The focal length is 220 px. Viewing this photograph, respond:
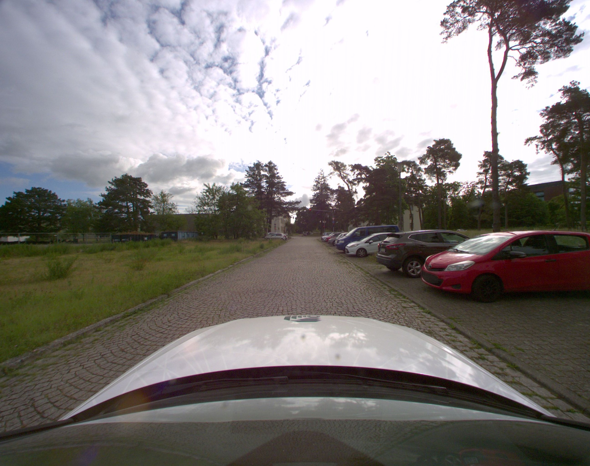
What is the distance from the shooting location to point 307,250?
61.9 feet

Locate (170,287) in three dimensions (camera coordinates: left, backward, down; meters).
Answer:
(3.58, -6.16, 1.55)

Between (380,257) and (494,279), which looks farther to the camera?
(380,257)

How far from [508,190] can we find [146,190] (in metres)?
97.8

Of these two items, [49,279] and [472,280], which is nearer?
[472,280]

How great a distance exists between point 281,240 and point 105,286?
29.5 meters

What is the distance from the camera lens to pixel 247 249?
1716cm

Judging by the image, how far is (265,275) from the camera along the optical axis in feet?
26.5

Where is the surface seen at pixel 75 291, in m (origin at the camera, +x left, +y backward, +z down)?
(5.94, -5.86, 1.57)

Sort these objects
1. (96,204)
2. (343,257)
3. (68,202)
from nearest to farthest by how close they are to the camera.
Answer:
(343,257), (96,204), (68,202)

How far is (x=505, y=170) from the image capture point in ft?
176

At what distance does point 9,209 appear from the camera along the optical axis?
5831 centimetres

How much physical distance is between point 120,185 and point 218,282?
70552 mm

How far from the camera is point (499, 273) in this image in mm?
4727

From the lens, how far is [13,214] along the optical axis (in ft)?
196

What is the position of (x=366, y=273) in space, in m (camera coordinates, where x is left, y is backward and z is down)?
(-2.65, -8.66, 1.62)

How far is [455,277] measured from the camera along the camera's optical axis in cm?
489

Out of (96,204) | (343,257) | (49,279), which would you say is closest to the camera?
(49,279)

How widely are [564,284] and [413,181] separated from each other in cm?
7759

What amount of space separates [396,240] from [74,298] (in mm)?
9184

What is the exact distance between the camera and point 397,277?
7536mm

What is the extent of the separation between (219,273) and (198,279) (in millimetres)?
1438
